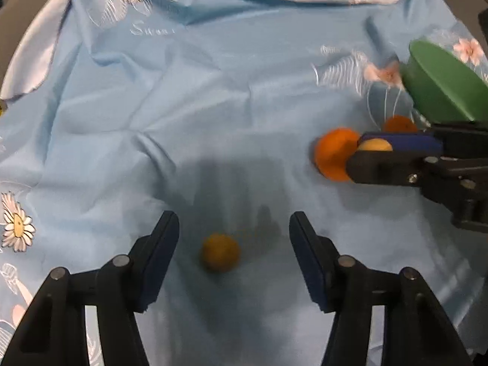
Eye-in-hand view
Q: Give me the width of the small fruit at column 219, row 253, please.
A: That'd be about 26 millimetres.
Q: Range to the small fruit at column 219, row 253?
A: Depth: 136 millimetres.
